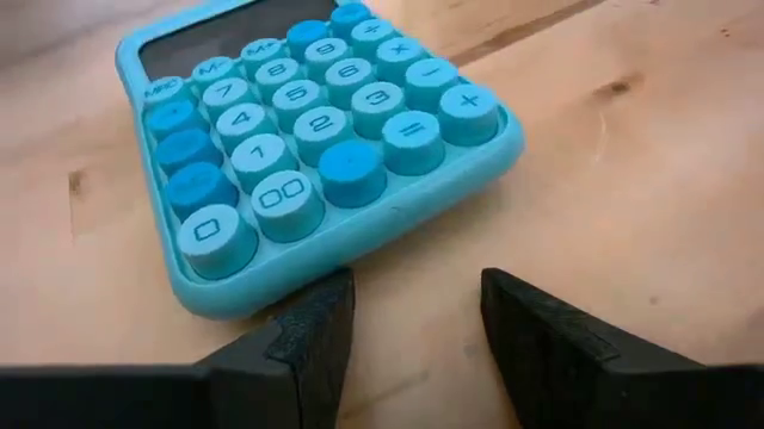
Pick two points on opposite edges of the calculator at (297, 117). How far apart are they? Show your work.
Physical size ≈ 9.3 cm
Endpoints: (151, 195), (427, 49)
Apparent size = √((427 − 151)² + (195 − 49)²) = 312 px
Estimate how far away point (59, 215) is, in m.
0.148
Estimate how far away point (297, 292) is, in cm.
10.9
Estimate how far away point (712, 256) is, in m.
0.109
